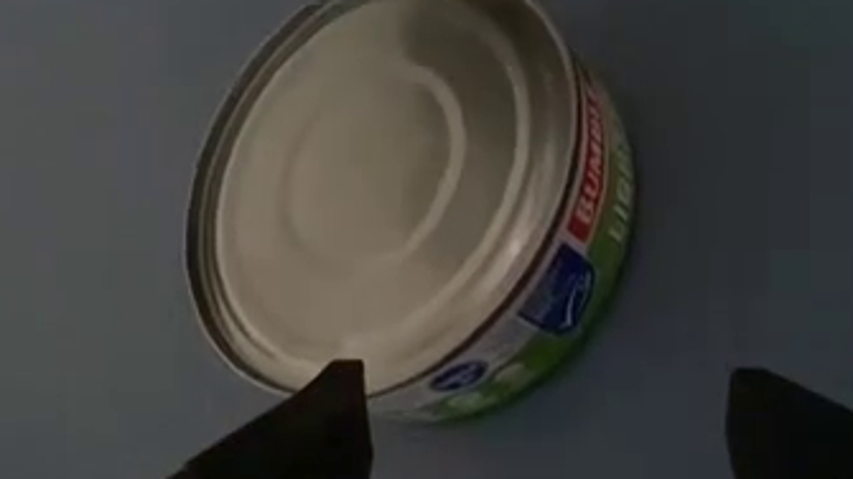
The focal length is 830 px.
- Looking at the image, how far left or right of the fingertips is the green-labelled tuna tin seen at (413, 197)?
- 23 millimetres left
- How much higher or lower than the tool line is the green-labelled tuna tin seen at (413, 197), as seen by the wrist camera?
- 20 millimetres up
- Along the approach axis only, how far from the fingertips to the green-labelled tuna tin seen at (413, 197)?
- 36 millimetres
